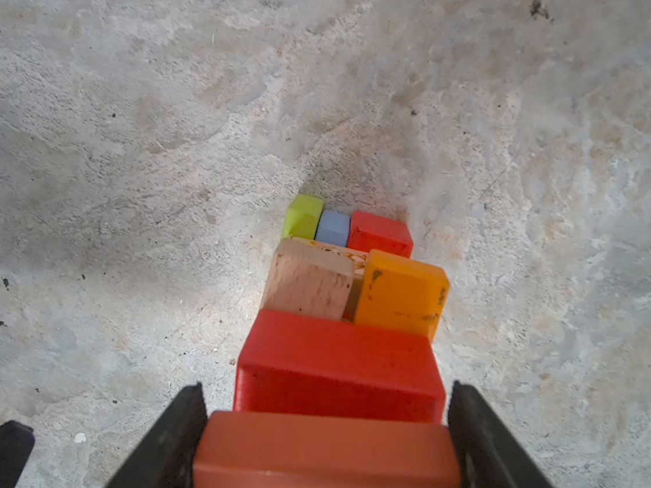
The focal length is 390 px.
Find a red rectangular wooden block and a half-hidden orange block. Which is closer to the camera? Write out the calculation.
Red rectangular wooden block: pixel (373, 231), depth ≈ 18.0 cm
Half-hidden orange block: pixel (269, 459), depth ≈ 8.0 cm
Depths: 8.0 < 18.0
Closer: half-hidden orange block
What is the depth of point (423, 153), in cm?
19.8
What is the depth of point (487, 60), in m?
0.187
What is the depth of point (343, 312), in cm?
13.9
